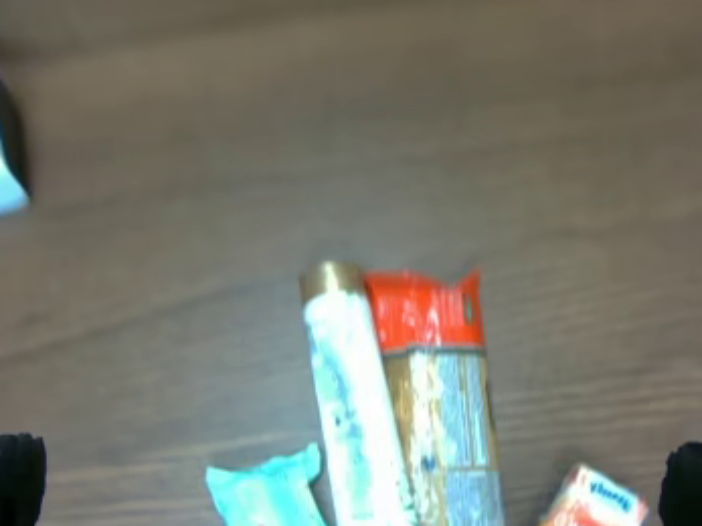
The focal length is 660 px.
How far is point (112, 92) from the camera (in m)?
0.59
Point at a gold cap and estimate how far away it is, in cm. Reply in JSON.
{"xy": [332, 276], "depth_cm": 47.5}
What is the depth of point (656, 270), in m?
0.52
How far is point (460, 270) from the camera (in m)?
0.52
